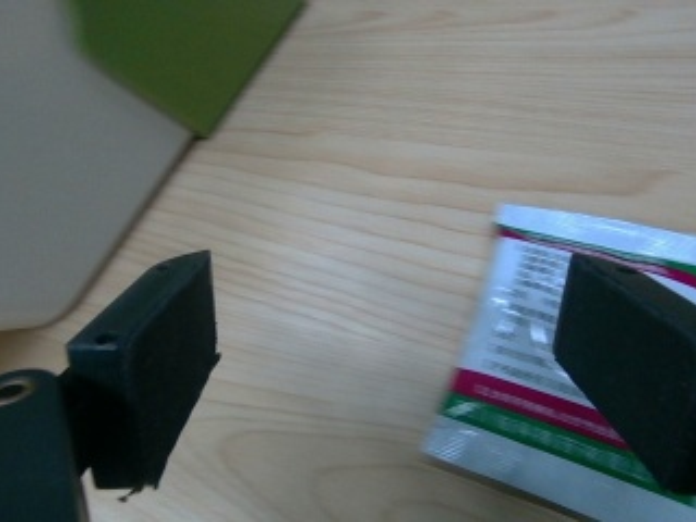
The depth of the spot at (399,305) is 152 mm.
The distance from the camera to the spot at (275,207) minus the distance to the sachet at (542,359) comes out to 54 mm.
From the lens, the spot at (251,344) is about 155 mm away.
